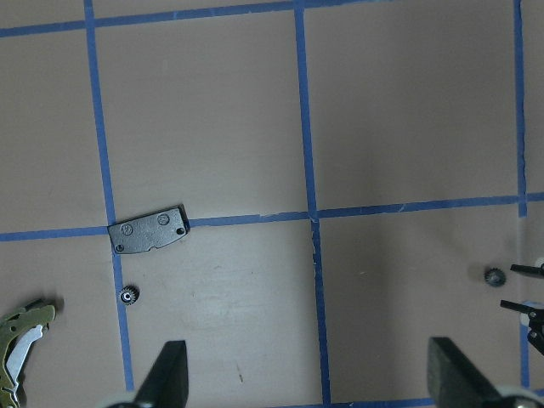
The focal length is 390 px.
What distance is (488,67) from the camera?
0.442 meters

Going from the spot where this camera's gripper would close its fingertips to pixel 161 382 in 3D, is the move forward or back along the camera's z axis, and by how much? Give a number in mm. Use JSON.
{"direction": "back", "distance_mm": 45}

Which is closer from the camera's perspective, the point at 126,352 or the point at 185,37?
the point at 185,37

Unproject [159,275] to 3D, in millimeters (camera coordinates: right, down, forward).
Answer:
(-139, 87, 470)

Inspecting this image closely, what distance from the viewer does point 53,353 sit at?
1.576ft

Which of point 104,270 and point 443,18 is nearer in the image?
point 443,18

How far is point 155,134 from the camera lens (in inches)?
17.91

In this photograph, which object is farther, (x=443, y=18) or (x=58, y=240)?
(x=58, y=240)

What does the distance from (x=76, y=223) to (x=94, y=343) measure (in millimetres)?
148

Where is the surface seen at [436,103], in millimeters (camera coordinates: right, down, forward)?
(182, -114, 446)

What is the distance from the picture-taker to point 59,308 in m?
0.475

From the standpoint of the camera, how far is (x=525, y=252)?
459 millimetres

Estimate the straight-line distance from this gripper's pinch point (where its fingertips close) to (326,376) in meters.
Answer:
0.355

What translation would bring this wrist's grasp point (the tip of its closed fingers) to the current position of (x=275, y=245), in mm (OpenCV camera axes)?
(-12, -9, 303)

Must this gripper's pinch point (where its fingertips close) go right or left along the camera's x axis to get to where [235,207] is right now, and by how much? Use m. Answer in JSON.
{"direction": "left", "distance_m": 0.059}

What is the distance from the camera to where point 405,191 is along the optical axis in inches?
17.96

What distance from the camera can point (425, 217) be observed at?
1.504ft

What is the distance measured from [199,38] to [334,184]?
22.5 cm

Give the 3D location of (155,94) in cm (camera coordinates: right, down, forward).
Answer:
(-13.7, -12.5, 45.1)

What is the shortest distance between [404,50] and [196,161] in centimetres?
26.6

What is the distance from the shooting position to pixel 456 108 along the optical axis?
0.446 m

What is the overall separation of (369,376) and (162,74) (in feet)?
1.417

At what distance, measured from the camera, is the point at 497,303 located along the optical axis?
0.466 m

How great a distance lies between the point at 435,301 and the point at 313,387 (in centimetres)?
18.0
